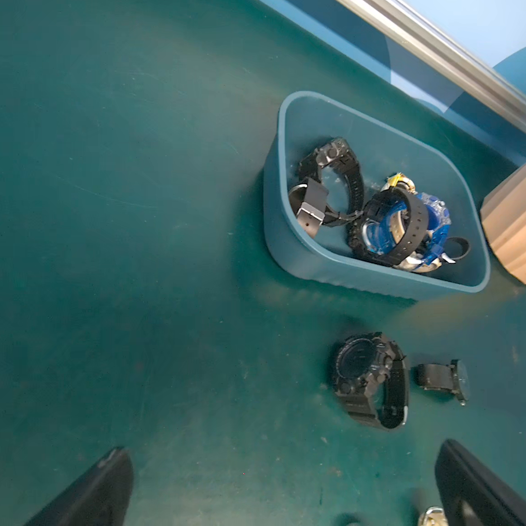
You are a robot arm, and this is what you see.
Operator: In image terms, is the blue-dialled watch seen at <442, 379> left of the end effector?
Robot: No.
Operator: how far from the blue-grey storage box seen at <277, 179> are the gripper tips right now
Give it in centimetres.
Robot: 17.5
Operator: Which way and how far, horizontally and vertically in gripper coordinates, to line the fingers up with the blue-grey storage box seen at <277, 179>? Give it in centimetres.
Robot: left by 0.5, then up by 3.9
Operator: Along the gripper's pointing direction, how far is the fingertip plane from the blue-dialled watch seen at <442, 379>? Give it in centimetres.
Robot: 15.1
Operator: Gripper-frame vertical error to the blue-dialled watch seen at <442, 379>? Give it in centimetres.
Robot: down by 13.3
